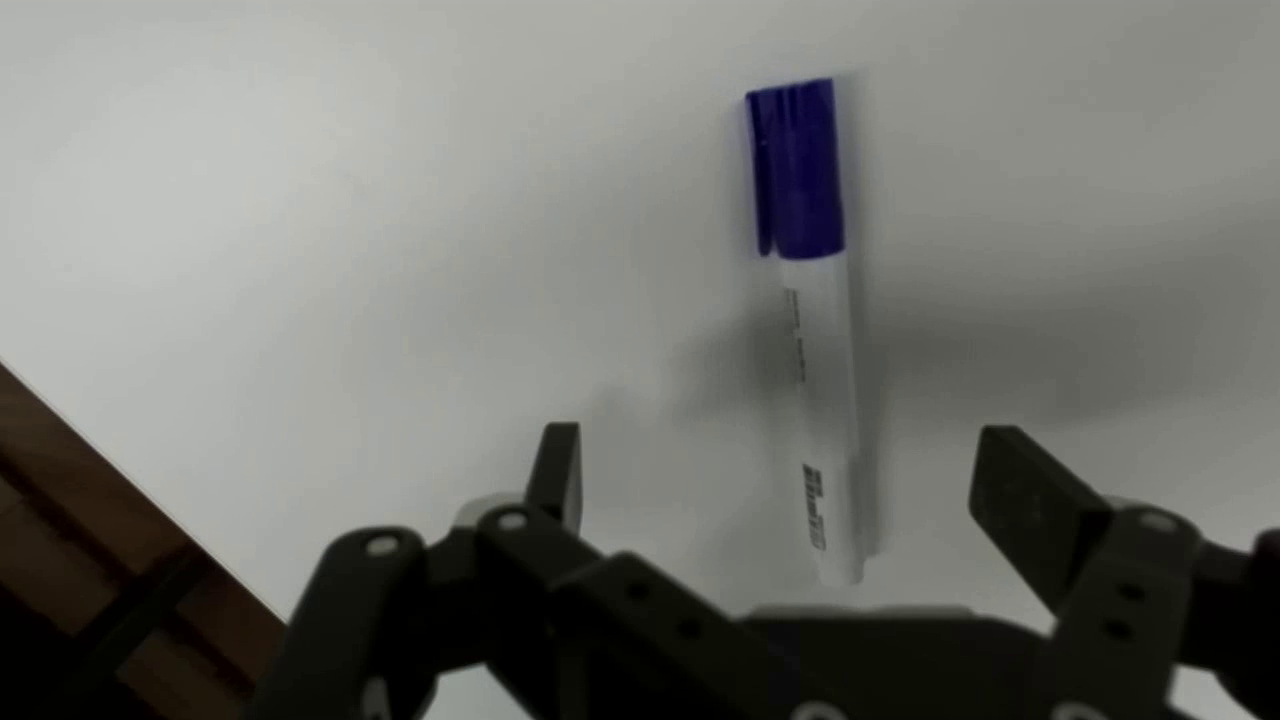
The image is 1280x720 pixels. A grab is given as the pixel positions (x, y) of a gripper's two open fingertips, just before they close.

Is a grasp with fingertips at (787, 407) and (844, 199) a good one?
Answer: No

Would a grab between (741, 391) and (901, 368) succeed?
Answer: Yes

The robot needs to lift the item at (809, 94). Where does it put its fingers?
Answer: [[744, 362], [892, 343]]

